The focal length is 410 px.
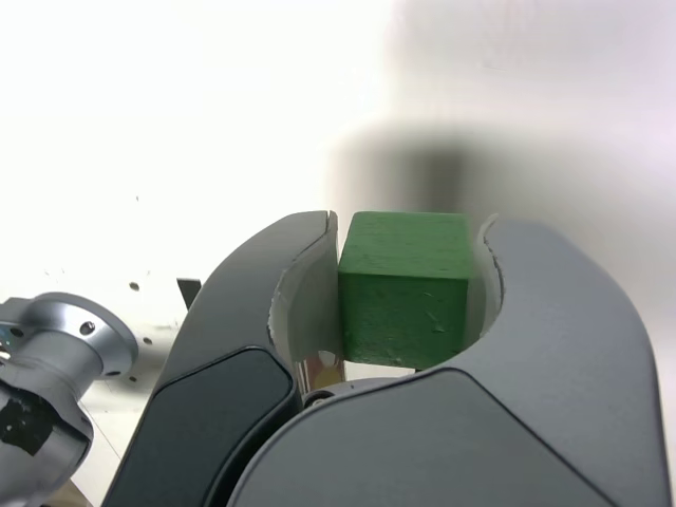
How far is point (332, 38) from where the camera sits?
0.688 ft

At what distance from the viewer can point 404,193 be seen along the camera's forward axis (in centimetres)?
25.5

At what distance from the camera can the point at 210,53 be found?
0.728ft

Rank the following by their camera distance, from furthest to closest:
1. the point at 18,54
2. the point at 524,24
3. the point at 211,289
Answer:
the point at 18,54, the point at 524,24, the point at 211,289

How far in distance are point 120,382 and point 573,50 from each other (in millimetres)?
468

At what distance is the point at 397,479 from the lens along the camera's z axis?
0.162 ft

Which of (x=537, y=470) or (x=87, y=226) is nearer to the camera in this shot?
(x=537, y=470)

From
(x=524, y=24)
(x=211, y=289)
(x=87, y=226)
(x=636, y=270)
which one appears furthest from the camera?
(x=87, y=226)

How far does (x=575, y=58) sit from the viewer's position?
199 mm

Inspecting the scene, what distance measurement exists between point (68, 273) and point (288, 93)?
0.812 feet

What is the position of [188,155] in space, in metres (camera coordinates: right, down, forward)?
(-0.092, -0.062, 0.260)

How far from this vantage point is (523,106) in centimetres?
21.5

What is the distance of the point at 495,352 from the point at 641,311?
0.288m

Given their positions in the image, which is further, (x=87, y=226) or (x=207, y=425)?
(x=87, y=226)

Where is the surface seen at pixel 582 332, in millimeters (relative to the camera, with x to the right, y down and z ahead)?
(39, 12, 65)

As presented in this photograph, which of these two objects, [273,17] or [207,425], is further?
[273,17]

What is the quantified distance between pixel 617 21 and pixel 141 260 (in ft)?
1.080

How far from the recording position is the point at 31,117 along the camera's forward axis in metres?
0.260

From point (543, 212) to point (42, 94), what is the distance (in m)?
0.314

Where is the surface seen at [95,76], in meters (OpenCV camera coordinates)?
(-0.140, -0.104, 0.239)

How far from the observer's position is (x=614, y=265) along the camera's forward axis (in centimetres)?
26.4

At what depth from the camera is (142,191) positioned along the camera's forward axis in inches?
11.06

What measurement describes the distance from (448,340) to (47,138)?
0.284m
